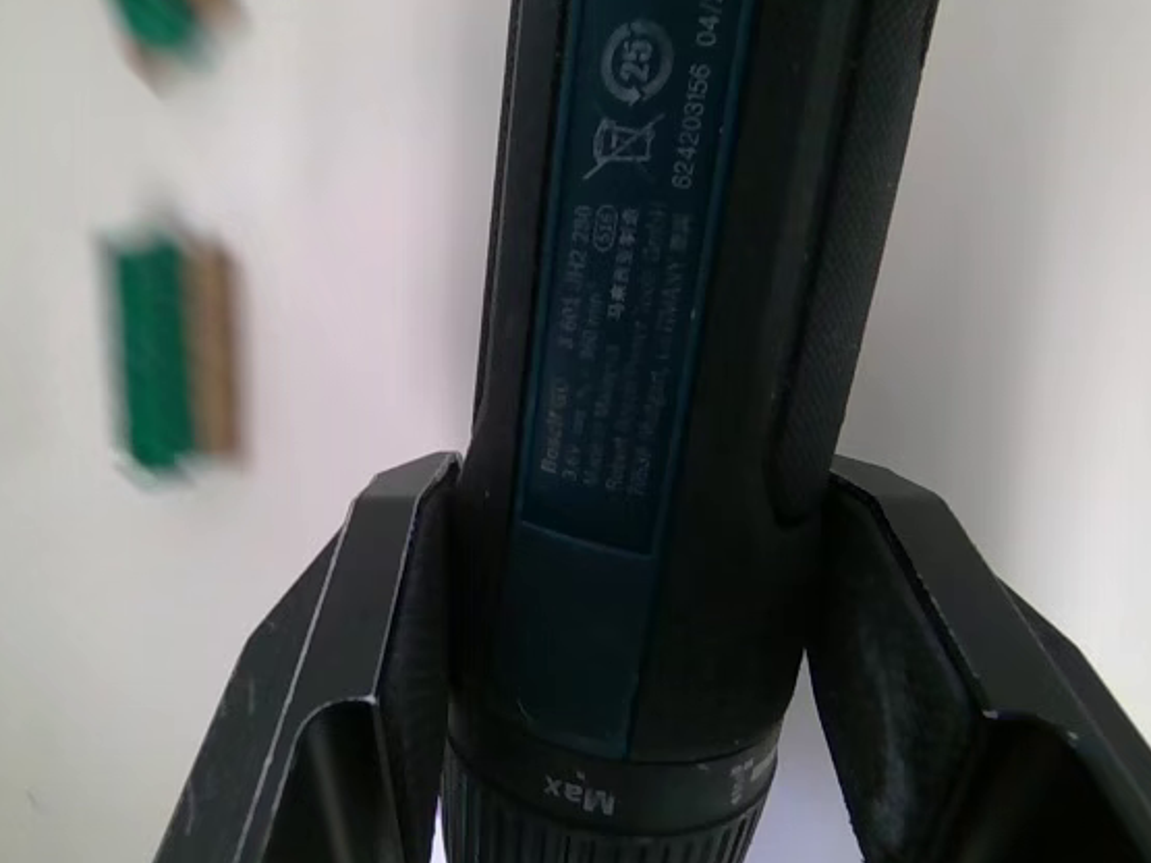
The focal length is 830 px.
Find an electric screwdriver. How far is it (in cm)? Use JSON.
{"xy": [706, 110], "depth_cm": 6.1}
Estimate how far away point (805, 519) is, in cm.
7.4
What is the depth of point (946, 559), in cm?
6.9
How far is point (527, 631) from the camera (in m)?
0.077
